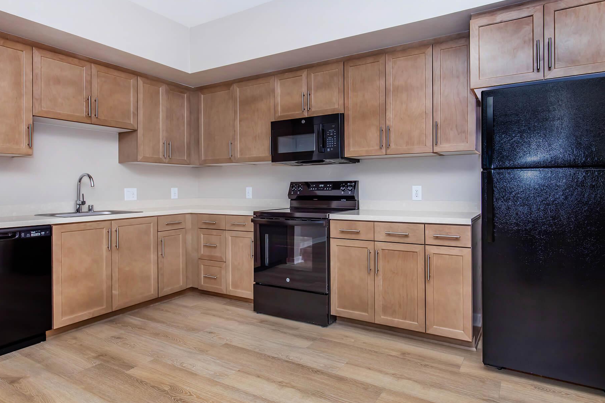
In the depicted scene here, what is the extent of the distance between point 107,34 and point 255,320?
250cm

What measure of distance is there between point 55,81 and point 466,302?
337 cm

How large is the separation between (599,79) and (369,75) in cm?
155

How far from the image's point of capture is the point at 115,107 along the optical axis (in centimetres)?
339

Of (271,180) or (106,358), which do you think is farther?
(271,180)

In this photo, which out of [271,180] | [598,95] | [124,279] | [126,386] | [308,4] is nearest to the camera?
[598,95]

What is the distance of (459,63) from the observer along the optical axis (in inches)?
99.3

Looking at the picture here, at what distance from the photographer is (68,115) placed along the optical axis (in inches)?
120

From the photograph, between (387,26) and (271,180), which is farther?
(271,180)

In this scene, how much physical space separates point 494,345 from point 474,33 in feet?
6.10

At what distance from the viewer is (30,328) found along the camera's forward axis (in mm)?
2778

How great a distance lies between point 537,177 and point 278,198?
2.50 m

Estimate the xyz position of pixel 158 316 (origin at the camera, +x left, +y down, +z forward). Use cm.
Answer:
(119, 95, 335)

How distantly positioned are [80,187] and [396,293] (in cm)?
285

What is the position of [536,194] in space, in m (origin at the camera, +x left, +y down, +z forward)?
(-1.29, -0.04, 1.97)

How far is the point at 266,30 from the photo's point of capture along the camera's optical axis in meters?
3.05

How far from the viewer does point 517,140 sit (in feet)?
6.55

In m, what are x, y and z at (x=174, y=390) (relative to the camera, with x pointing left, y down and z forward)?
(0.67, 1.00, 2.15)

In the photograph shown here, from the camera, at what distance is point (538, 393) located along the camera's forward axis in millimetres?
1941

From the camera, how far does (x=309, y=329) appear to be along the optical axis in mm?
2946

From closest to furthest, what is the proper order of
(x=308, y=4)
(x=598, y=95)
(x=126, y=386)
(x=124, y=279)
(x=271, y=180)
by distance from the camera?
(x=598, y=95) < (x=126, y=386) < (x=308, y=4) < (x=124, y=279) < (x=271, y=180)

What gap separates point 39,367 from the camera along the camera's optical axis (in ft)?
8.12

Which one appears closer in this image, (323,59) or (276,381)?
(276,381)
